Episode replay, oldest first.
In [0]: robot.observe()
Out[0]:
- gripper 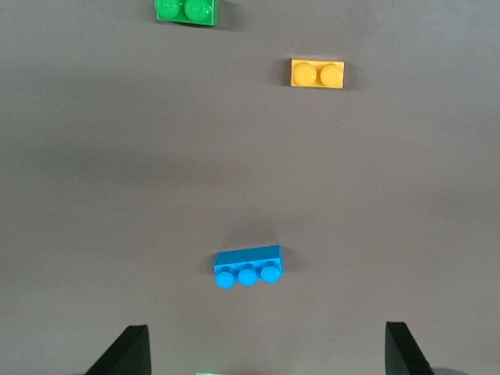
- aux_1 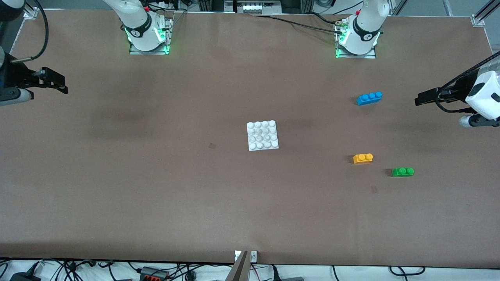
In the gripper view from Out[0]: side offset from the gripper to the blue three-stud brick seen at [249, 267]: Left 55 mm.
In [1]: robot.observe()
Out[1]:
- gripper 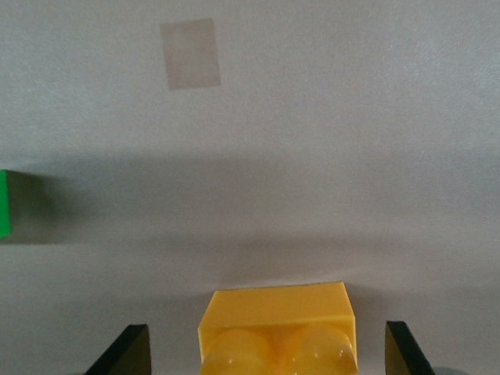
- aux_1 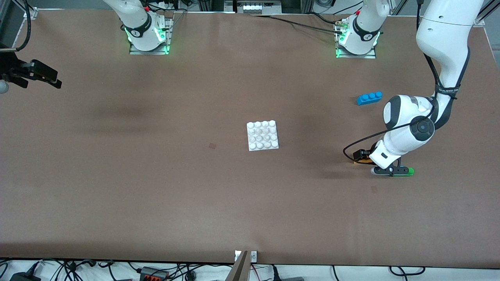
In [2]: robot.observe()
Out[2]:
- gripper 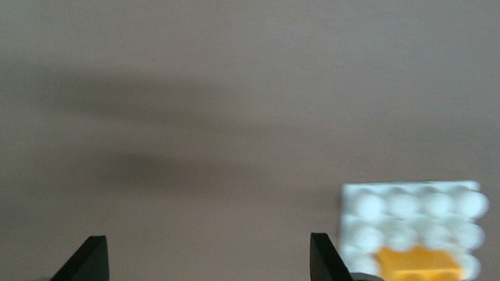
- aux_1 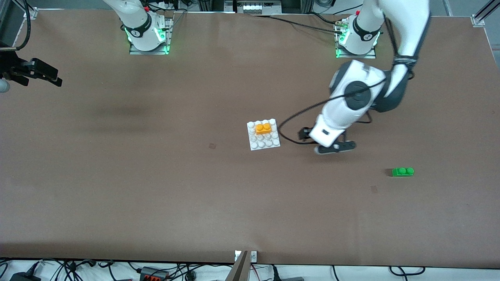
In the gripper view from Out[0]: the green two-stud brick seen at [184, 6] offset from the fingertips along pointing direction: 292 mm.
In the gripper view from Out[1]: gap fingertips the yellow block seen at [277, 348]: 9 mm.
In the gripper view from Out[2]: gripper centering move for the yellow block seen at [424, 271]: Right 178 mm and down 89 mm.
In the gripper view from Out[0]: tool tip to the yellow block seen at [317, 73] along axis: 327 mm.
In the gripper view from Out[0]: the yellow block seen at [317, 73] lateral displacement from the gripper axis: Right 37 mm.
